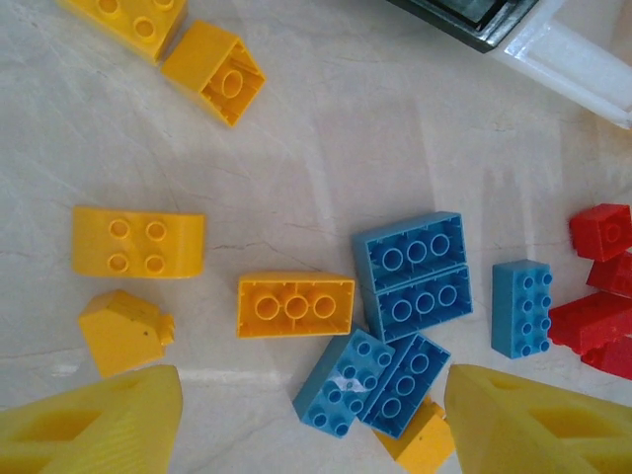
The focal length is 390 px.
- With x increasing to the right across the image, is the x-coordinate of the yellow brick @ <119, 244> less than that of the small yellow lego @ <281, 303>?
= yes
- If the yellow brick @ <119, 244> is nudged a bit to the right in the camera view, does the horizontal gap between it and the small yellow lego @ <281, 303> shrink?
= yes
